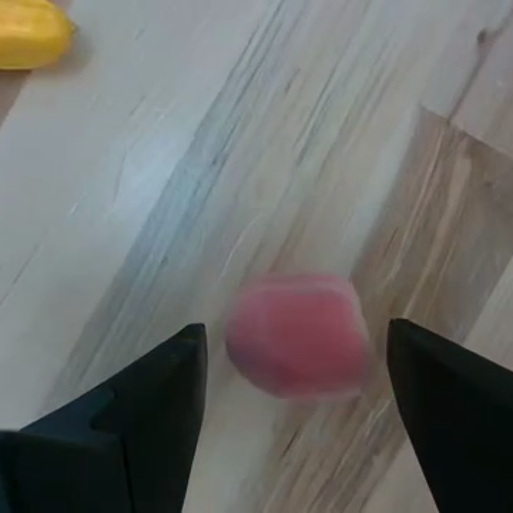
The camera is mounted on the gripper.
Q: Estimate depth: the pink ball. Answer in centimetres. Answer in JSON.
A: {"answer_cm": 9.6}
